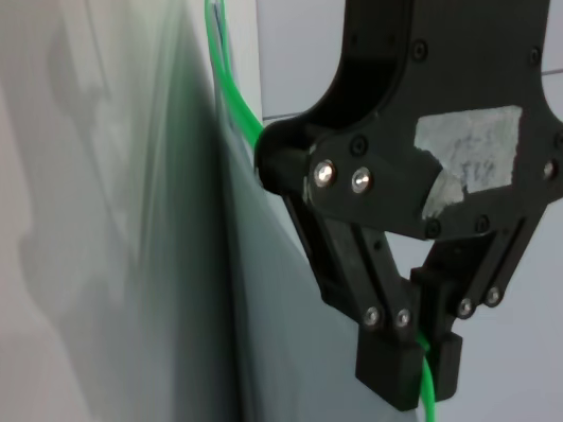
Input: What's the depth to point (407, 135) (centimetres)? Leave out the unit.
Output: 10.8
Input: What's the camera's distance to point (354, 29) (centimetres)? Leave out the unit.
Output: 11.4
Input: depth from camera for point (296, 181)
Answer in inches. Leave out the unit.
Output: 4.3
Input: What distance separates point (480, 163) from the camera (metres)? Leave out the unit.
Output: 0.116
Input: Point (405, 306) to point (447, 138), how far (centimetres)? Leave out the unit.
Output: 3.4
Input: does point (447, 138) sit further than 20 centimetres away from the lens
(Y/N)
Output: N
